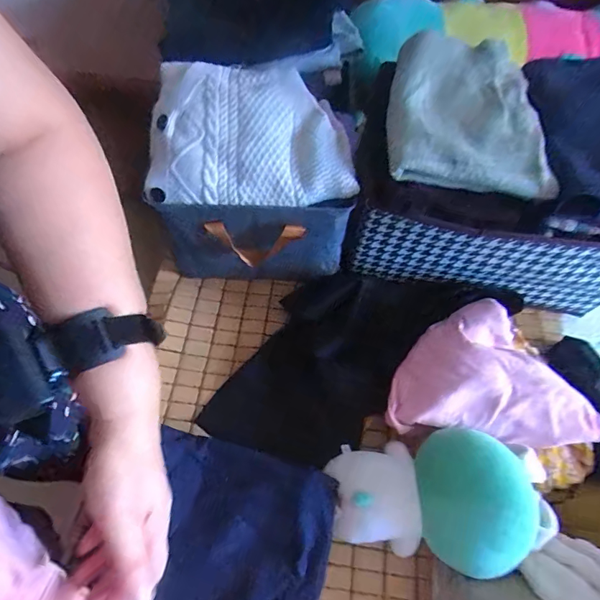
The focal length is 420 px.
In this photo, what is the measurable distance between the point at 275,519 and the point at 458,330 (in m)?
0.321

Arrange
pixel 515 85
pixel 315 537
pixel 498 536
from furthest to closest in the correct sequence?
pixel 515 85 > pixel 315 537 > pixel 498 536

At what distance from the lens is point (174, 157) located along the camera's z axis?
523mm

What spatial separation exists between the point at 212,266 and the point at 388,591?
1.581 feet

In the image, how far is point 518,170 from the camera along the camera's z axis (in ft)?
1.684

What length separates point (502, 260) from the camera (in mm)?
567

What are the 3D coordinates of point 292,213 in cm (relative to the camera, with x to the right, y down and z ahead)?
(-0.9, -11.2, 54.1)

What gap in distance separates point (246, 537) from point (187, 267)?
0.388 m

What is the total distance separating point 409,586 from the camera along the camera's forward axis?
1.629 ft

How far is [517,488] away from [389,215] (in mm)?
336

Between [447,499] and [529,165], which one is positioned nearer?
[447,499]

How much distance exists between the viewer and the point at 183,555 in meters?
0.480

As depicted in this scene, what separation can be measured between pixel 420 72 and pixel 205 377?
505 mm

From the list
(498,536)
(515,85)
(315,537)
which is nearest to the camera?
(498,536)

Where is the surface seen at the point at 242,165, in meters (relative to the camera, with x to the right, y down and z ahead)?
(-0.071, -0.165, 0.519)

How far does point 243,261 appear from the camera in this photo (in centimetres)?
59.3

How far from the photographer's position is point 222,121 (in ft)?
1.734

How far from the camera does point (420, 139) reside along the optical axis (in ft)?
1.709

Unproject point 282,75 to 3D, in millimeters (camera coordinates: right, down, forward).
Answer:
(-23, -296, 559)

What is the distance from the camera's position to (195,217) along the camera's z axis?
54.9cm

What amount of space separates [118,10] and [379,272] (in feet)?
1.645

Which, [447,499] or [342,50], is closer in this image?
[447,499]

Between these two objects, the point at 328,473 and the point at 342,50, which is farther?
the point at 342,50
